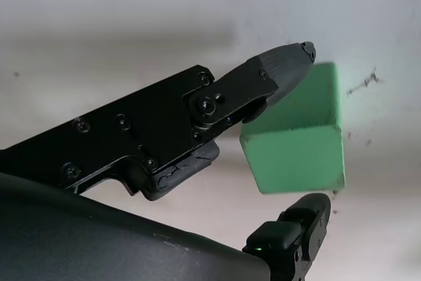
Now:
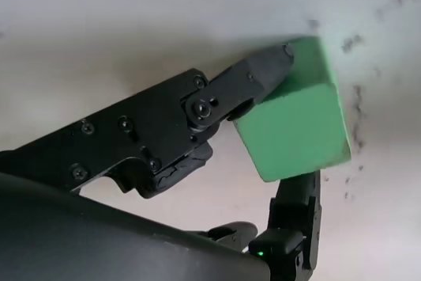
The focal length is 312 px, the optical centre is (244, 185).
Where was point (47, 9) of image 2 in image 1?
[67, 60]
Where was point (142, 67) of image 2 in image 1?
hidden
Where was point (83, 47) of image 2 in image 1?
[94, 91]
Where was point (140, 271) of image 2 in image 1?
on the gripper
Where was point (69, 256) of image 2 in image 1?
on the gripper
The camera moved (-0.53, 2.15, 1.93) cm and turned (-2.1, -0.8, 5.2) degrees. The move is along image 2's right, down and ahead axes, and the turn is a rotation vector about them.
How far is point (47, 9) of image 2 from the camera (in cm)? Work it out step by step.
Match in image 1: (67, 60)
Lens distortion: small
Corrected for the turn = (67, 60) rotated by (2.1, 0.8, -5.2) degrees = (59, 64)
Disparity in y = 64 − 9 = 55 px
Pixels from centre = 64 − 185 = -121 px
Depth = (focal length × move down − pixels from centre × move ahead) ÷ disparity = (312 × 2.15 − (-121) × 1.93) ÷ 55 = (670.8 − (-233.53)) ÷ 55 = 904.33 ÷ 55 = 16.4 cm
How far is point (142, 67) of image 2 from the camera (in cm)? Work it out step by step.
Match in image 1: hidden, so can't triangulate
Estimated depth ≈ 18.6 cm
